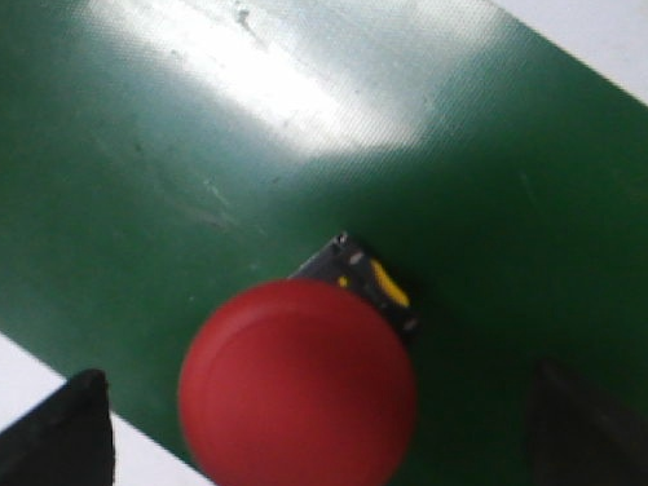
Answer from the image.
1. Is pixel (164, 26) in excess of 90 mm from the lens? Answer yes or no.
yes
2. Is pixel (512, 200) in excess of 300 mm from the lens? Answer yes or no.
no
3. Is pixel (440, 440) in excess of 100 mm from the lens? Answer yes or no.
yes
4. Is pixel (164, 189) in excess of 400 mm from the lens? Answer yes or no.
no
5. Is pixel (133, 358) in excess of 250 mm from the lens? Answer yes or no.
no
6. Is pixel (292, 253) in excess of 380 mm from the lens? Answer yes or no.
no
